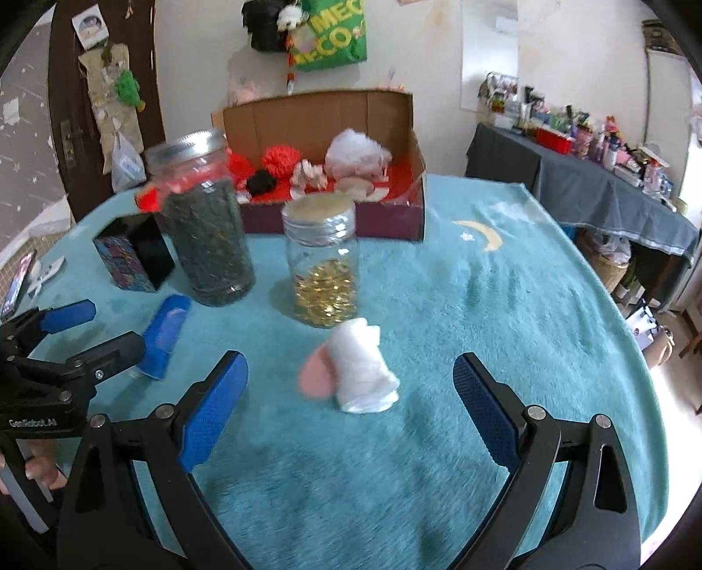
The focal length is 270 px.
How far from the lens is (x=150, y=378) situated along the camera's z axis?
0.14 metres

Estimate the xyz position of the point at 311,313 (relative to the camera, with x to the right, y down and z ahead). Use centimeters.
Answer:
(-2.4, 2.2, 17.5)

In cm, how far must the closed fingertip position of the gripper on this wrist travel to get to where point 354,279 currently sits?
5.6

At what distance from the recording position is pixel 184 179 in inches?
5.29

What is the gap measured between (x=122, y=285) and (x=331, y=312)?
23.0cm

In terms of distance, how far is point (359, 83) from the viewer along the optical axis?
3.389 ft

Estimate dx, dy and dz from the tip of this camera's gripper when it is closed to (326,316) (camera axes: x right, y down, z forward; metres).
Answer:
(-0.016, -0.013, 0.045)

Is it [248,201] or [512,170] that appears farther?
[512,170]

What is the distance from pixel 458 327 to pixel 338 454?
112 mm

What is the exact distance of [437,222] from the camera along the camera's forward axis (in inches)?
11.37

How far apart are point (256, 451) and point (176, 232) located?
144mm

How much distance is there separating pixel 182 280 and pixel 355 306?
168 mm

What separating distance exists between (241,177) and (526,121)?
3.749ft

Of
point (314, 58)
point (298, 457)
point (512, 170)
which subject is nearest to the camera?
point (298, 457)

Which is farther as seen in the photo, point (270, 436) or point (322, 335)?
point (322, 335)

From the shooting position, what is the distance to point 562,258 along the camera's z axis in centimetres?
23.0

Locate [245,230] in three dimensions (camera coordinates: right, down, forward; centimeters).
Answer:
(-11.3, -5.4, 27.8)

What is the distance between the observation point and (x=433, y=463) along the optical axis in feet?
0.34

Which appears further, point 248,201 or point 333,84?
point 333,84

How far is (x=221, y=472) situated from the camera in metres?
0.10

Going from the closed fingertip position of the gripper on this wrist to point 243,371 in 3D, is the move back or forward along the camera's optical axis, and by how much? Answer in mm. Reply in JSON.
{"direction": "back", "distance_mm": 21}

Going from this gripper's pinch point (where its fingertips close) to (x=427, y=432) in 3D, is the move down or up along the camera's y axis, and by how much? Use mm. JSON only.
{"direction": "down", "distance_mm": 41}

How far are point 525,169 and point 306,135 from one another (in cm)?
62.3

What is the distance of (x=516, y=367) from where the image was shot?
141 mm

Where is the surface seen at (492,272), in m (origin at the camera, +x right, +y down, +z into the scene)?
(0.127, -0.007, 0.216)

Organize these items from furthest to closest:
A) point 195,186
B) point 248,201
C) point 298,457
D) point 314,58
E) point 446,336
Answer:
point 314,58 → point 248,201 → point 446,336 → point 195,186 → point 298,457

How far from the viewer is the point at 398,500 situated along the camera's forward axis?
0.09 meters
